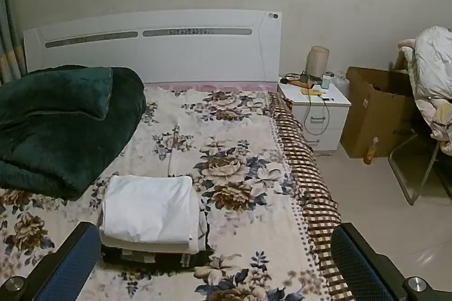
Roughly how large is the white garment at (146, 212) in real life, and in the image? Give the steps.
Real size ≈ 29.8 cm
Endpoints: (102, 211), (204, 215)
Size in pixels = √((204 − 102)² + (215 − 211)²) = 102 px
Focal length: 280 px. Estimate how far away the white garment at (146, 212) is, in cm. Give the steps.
Depth = focal length × real size / size in pixels = 280 × 29.8 / 102 = 81.8 cm
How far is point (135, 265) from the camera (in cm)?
82.2
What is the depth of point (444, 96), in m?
1.338
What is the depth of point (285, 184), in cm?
115.0
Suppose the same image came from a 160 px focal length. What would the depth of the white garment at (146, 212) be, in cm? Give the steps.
Depth = focal length × real size / size in pixels = 160 × 29.8 / 102 = 46.7 cm
